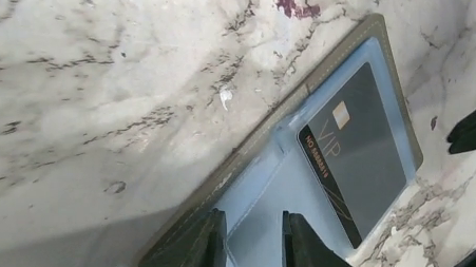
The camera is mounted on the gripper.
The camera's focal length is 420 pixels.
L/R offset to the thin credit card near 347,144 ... 4.3 centimetres right.
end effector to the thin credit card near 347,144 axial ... 5.5 centimetres.
